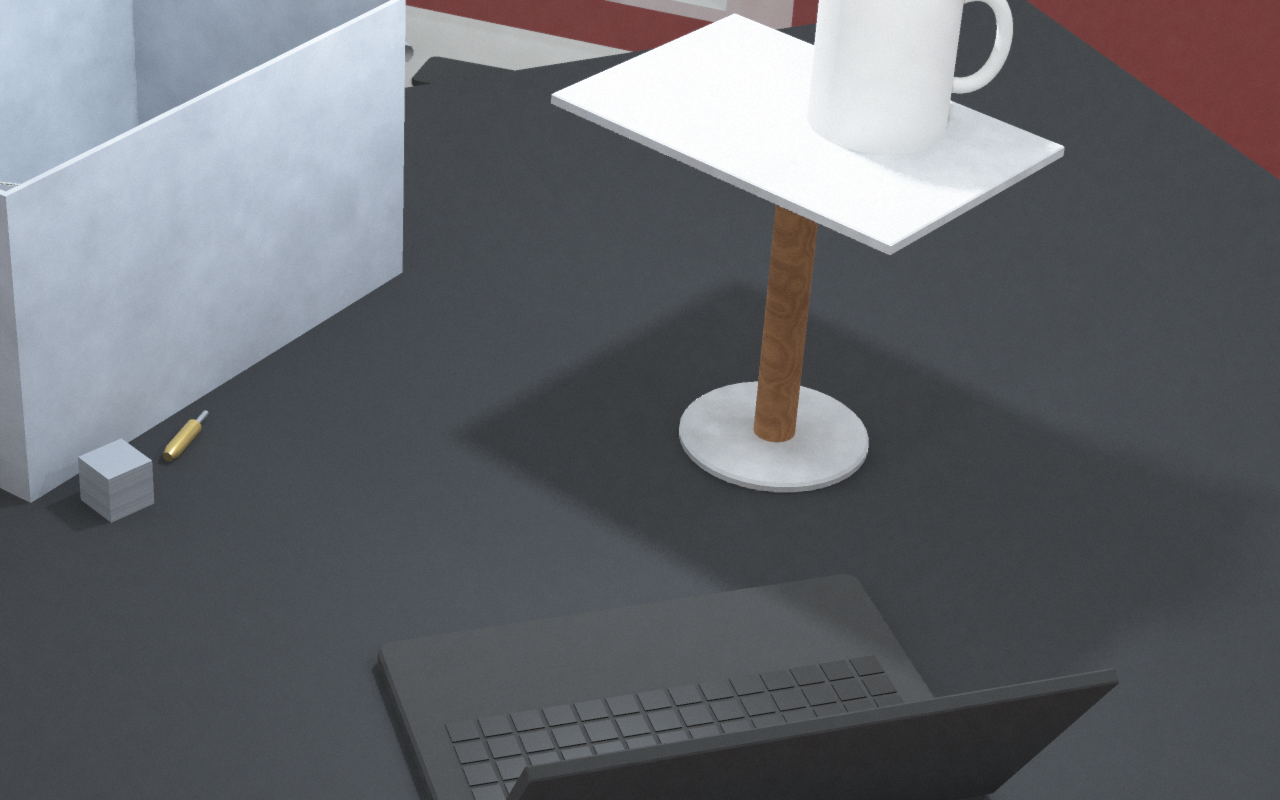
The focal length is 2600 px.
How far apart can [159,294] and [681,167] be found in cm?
54.4

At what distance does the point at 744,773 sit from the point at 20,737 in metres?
0.436

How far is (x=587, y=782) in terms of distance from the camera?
48.39 inches

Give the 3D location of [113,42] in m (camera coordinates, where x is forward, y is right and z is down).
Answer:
(1.953, -0.395, -0.269)

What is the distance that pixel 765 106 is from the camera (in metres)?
1.643

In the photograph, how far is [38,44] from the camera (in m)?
1.885

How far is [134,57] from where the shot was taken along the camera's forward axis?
1979 mm

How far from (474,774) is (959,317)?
638 millimetres

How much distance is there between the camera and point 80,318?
162.8cm

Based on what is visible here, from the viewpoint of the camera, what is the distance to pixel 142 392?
170.7 centimetres

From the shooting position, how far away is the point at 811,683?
152.2 centimetres

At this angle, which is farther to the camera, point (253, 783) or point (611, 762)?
point (253, 783)

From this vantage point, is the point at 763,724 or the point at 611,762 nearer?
the point at 611,762

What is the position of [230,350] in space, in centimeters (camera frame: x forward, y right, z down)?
(177.4, -27.9, -3.4)

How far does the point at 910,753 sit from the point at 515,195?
819 mm

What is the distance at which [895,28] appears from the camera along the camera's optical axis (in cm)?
155.1

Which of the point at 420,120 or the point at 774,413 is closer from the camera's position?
the point at 774,413
